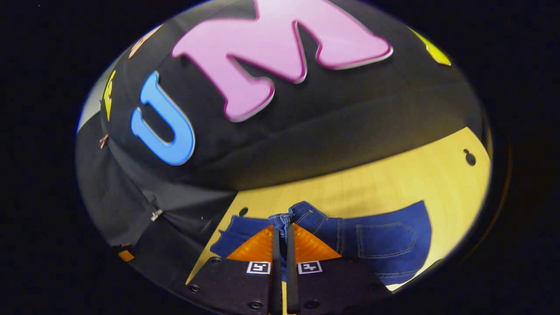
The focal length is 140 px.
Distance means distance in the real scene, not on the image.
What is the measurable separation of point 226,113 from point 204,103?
0.064 m

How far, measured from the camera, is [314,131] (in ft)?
0.952

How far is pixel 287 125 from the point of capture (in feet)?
0.938

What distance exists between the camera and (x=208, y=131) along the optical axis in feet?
1.035

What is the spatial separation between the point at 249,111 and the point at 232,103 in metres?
0.042

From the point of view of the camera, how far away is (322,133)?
0.294m

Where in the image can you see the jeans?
(380,240)

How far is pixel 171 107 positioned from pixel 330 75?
0.384m

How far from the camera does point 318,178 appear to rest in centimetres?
46.8

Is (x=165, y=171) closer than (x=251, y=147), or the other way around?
(x=251, y=147)

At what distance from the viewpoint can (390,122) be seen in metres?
0.237

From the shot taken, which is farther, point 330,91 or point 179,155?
point 179,155

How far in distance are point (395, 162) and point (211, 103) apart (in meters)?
0.526

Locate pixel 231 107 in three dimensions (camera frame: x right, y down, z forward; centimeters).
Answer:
(-10.3, -12.6, 26.0)

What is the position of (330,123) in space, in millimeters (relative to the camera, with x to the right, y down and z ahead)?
(103, -89, 269)

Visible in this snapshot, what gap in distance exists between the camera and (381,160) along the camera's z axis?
36.3 cm

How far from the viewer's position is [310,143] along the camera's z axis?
1.054 feet

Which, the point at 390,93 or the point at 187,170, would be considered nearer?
the point at 390,93
